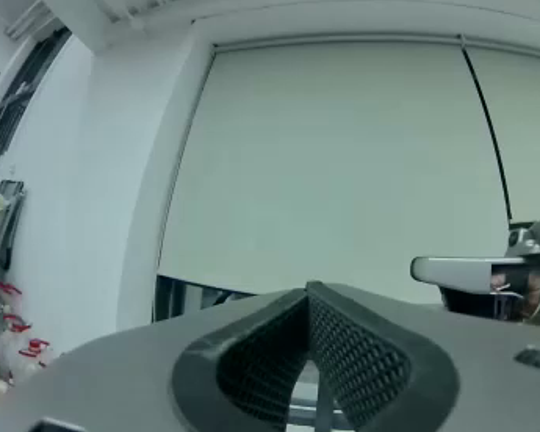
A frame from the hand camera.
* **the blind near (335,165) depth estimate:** 1034 mm
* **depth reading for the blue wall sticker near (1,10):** Not in view
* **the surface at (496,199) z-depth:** 785 mm
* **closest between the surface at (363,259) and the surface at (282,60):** The surface at (363,259)
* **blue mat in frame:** No
